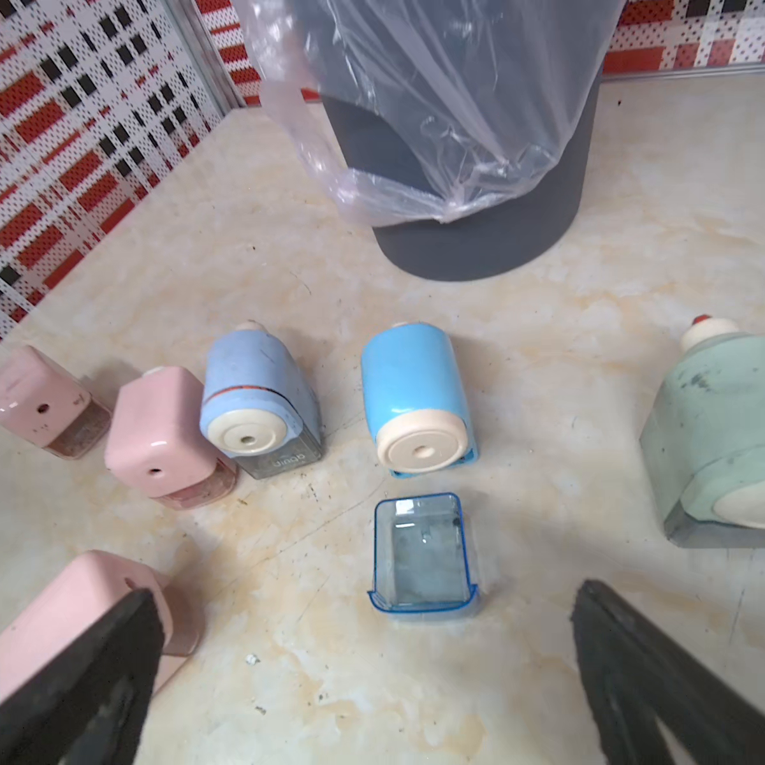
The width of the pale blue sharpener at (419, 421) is 0.054 meters.
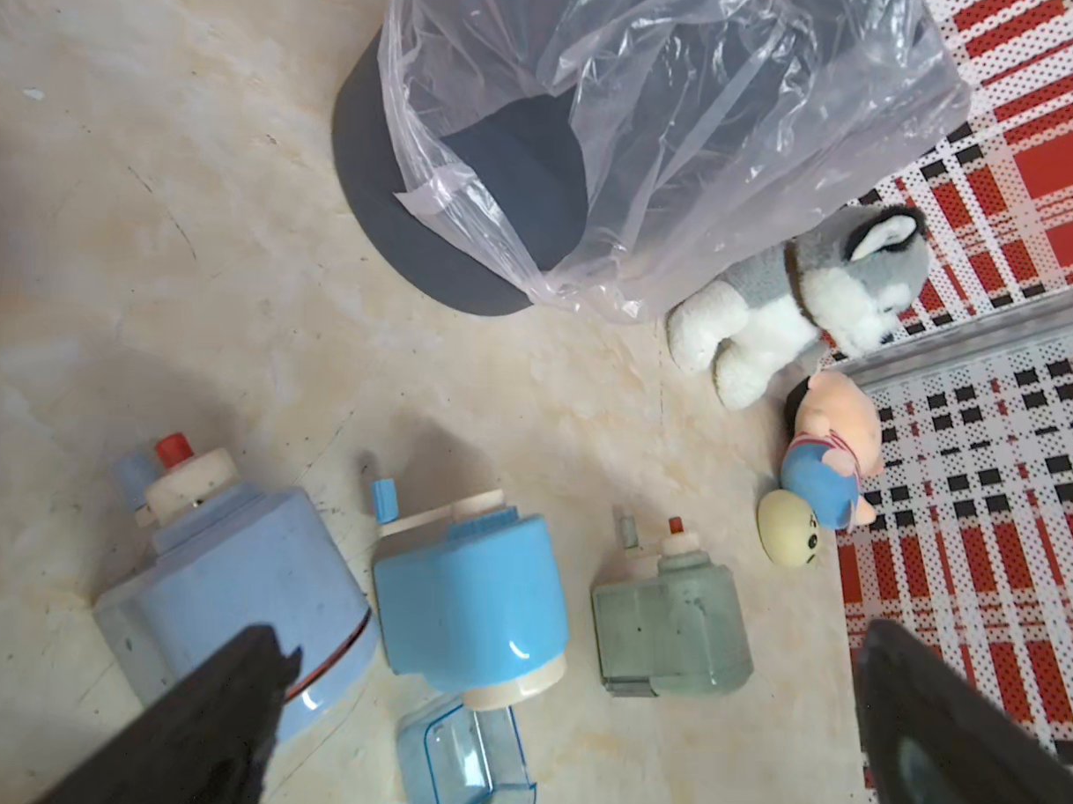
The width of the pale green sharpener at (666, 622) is 0.092 meters.
